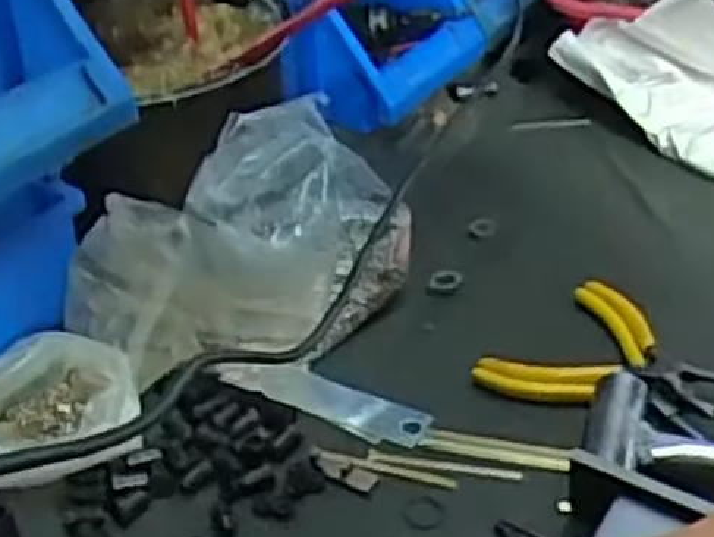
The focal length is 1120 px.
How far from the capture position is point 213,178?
26.23 inches

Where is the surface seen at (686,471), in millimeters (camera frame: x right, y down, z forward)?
(170, 104, 586)

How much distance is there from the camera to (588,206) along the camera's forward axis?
806mm

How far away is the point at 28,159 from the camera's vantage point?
0.527 m

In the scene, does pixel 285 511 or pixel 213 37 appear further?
pixel 213 37

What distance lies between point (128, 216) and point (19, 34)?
0.375 ft

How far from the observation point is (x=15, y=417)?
2.103ft

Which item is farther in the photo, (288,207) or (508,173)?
(508,173)

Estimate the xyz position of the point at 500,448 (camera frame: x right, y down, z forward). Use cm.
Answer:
(7.8, 9.8, 61.9)

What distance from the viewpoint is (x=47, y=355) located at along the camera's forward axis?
62.0cm

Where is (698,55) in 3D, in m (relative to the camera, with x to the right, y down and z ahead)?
(0.267, -0.167, 0.872)

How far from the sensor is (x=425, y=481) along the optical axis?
60.1 cm

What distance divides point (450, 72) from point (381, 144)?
13.0 cm

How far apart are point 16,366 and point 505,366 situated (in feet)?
0.912

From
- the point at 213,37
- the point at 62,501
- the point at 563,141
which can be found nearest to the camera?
the point at 62,501

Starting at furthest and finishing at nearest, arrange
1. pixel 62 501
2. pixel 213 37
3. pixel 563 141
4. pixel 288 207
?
pixel 563 141, pixel 213 37, pixel 288 207, pixel 62 501

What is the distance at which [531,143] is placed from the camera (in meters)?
0.908

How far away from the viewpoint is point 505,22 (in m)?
1.006

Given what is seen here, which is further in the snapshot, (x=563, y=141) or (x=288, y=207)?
(x=563, y=141)

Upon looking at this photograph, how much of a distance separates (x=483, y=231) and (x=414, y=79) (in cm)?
19.4

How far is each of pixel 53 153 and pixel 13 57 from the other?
0.078 meters

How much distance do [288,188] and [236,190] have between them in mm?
31

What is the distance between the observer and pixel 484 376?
2.163ft
